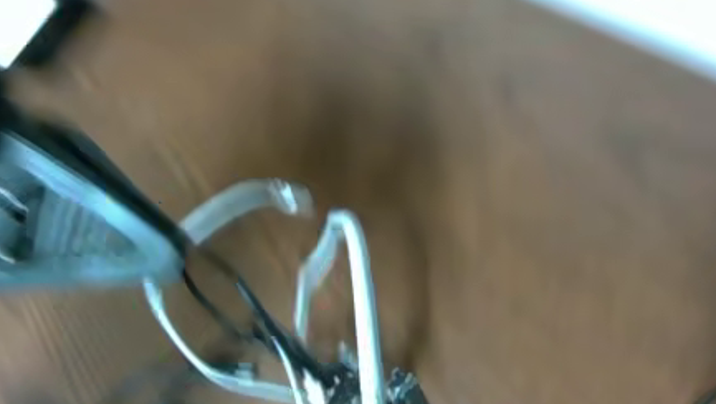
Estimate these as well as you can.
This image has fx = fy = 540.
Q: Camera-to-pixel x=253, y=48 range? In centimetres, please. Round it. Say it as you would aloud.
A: fifty-four centimetres
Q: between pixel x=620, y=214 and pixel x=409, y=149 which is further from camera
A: pixel x=409, y=149
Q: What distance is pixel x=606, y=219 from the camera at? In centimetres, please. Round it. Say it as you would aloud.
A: thirty-eight centimetres
